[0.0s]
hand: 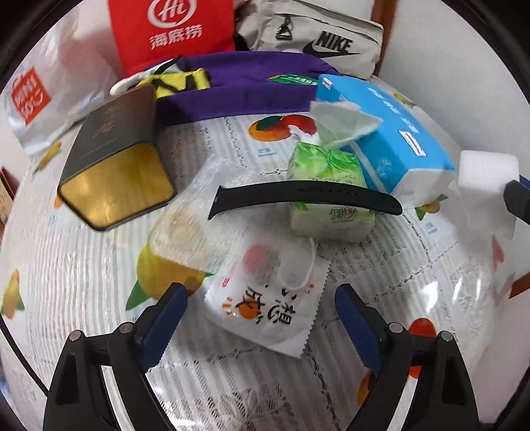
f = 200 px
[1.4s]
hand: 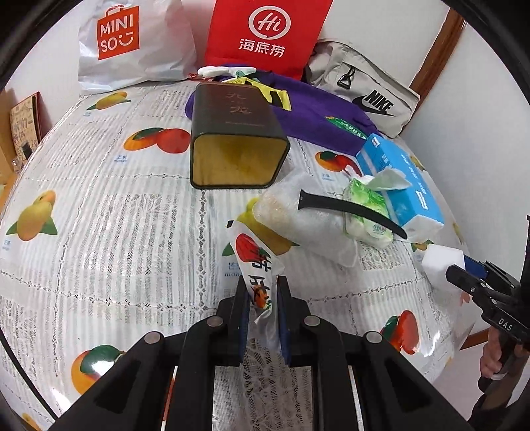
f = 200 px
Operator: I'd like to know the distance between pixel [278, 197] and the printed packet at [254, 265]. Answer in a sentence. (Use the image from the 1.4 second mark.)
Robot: Pixel [278, 197] and the printed packet at [254, 265] sit about 10.4 cm from each other.
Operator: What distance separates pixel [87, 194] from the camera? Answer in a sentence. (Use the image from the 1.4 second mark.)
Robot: Pixel [87, 194] has a depth from the camera of 14.1 cm.
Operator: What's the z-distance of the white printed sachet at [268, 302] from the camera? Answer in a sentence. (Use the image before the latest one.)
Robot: The depth at the white printed sachet at [268, 302] is 11.4 cm.
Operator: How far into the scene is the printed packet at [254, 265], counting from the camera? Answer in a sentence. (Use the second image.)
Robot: The distance from the camera to the printed packet at [254, 265] is 10.8 cm.
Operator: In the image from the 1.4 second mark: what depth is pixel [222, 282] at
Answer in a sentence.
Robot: Pixel [222, 282] lies at roughly 14.1 cm from the camera.
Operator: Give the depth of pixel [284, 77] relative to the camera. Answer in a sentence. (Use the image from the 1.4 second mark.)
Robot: Looking through the camera, pixel [284, 77] is about 35.0 cm away.
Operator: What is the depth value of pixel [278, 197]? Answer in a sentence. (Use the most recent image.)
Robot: Pixel [278, 197] sits 19.6 cm from the camera.
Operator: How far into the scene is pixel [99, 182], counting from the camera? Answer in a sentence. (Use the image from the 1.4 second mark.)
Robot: In camera coordinates, pixel [99, 182] has a depth of 15.2 cm.
